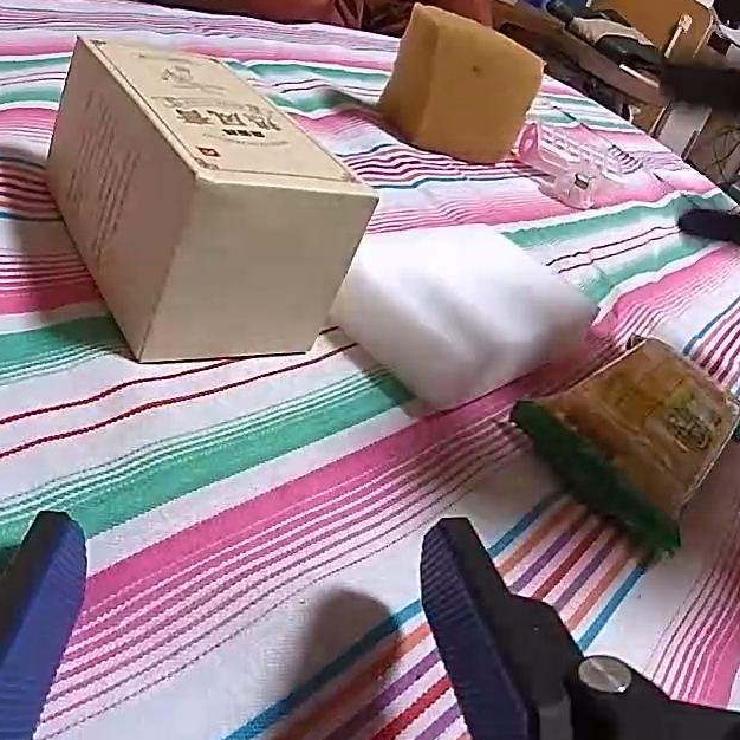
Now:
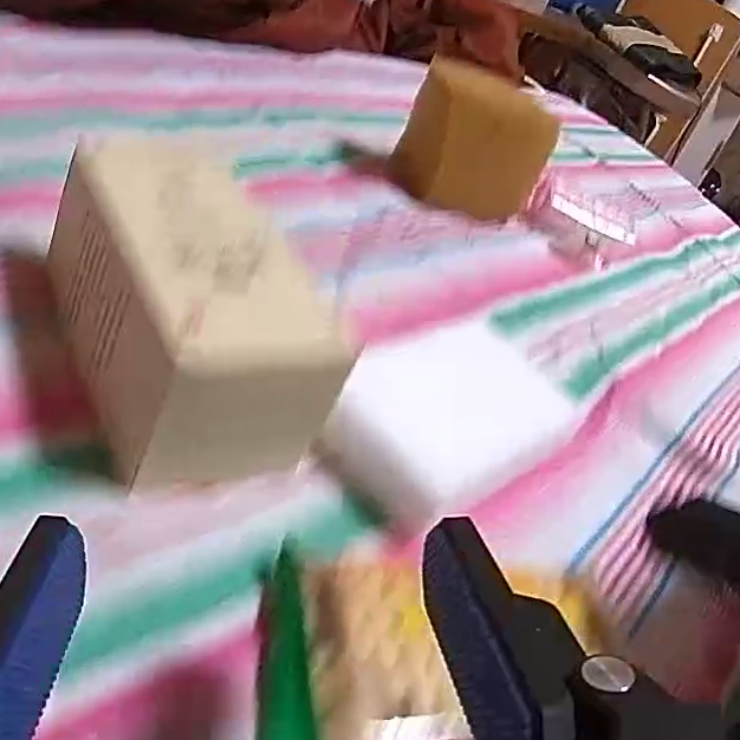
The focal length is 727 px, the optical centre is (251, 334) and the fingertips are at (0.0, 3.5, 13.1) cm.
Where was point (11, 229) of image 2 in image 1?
[6, 140]
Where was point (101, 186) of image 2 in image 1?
[104, 64]
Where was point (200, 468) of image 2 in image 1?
[212, 338]
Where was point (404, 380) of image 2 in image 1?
[416, 263]
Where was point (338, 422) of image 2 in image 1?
[352, 300]
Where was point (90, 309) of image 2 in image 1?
[93, 191]
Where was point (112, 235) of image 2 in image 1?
[117, 105]
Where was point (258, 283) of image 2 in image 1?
[269, 140]
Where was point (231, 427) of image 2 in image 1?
[245, 291]
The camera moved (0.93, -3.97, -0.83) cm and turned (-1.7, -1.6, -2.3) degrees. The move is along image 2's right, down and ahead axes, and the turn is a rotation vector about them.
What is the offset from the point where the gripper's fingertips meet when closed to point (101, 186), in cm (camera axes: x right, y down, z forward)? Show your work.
In image 1: (104, 64)
Lens distortion: too large to triangulate
Estimated depth: about 19.7 cm
Right of the camera: about -4.2 cm
Down from the camera: about -4.1 cm
From the fingertips = (right, down, depth) - fingertips = (-4.2, -4.1, 19.7) - (0.0, 3.5, 13.1) = (-4.2, -7.6, 6.6) cm
Between the fingers? no
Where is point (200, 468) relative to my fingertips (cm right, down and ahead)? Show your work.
In image 1: (212, 338)
Lens distortion: small
Corrected for the turn = (212, 338) rotated by (1.7, 1.6, 2.3) degrees = (233, 315)
Disparity in y = 315 - 468 = -153 px
Pixels from centre = 315 - 334 = -19 px
Depth = (focal length * move down - pixels from centre * move ahead) / disparity = (727 * (-3.97) - (-19) * (-0.83)) / (-153) = (-2886.19 - 15.77) / (-153) = -2901.96 / (-153) = 19.0 cm
Right of the camera = (x - centre x) * depth / focal length = (200 - 251) * 19.0 / 727 = -1.3 cm
Down from the camera = (y - centre y) * depth / focal length = (468 - 334) * 19.0 / 727 = 3.5 cm
From the fingertips = (right, down, depth) - fingertips = (-1.3, 3.5, 19.0) - (0.0, 3.5, 13.1) = (-1.3, 0.0, 5.9) cm
Between the fingers? no
